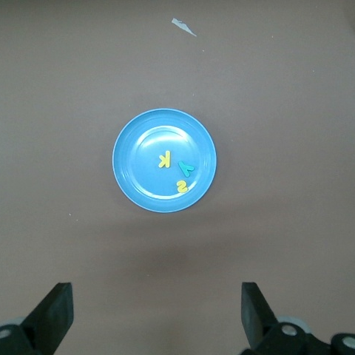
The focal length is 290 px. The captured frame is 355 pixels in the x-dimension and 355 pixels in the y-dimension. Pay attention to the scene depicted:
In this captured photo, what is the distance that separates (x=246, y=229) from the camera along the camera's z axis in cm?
57.9

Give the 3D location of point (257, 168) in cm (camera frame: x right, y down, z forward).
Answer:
(15.9, -1.8, 56.9)

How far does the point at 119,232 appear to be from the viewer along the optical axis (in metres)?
0.58

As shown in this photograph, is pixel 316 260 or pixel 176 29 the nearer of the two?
pixel 176 29

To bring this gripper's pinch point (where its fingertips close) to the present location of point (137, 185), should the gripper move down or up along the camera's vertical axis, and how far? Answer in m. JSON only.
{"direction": "up", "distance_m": 0.047}

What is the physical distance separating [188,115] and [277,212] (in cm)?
26.4

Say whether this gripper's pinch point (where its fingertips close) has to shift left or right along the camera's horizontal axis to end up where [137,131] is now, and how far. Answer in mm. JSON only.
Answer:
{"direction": "left", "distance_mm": 66}

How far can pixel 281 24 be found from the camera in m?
0.55

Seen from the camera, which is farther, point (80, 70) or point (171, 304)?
point (171, 304)

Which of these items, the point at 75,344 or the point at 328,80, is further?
the point at 75,344

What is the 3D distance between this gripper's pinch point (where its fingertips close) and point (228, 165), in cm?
42.9

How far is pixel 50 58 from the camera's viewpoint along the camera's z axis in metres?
0.55

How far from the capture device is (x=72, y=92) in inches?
21.92

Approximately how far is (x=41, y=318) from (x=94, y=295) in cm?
52.6

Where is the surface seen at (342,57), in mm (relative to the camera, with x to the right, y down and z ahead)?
(318, -231, 551)

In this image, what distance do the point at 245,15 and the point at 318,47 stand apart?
15.5cm

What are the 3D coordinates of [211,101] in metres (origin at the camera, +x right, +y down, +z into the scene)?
(0.067, -0.148, 0.558)

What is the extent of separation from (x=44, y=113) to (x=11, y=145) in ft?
0.30

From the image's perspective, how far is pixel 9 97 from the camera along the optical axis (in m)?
0.56

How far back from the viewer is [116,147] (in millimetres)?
544

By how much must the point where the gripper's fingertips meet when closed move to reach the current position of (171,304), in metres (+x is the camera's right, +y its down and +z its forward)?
(-0.002, 0.201, 0.429)

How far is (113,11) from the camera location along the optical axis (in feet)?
1.79

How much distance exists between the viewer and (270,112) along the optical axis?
559mm

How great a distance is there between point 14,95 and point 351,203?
702 millimetres

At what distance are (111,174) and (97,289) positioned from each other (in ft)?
0.79
